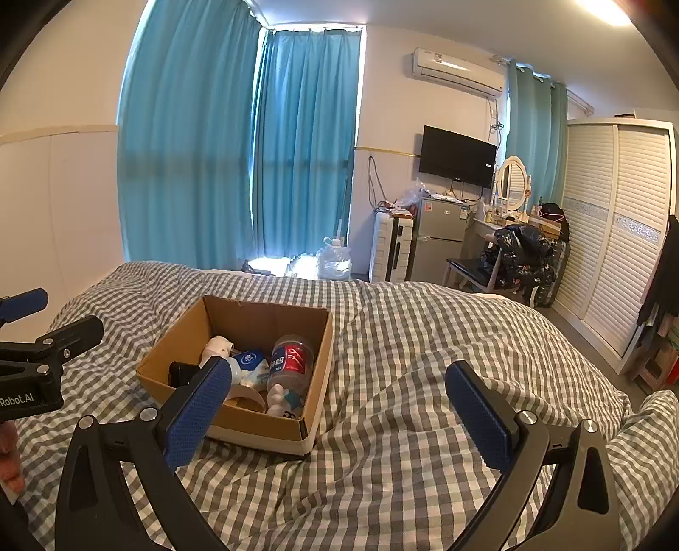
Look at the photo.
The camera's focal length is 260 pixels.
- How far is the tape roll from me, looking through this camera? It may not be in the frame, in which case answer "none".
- The camera is 0.34 meters from the tape roll.
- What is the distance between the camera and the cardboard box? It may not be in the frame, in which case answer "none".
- Its depth is about 0.26 meters.
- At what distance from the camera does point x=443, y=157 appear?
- It's about 1.94 meters away.
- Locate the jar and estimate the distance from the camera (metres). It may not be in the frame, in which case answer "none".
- x=291, y=367, 0.32 meters
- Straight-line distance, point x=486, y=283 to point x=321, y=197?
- approx 1.59 meters
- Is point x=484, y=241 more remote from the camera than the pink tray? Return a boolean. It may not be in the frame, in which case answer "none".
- none
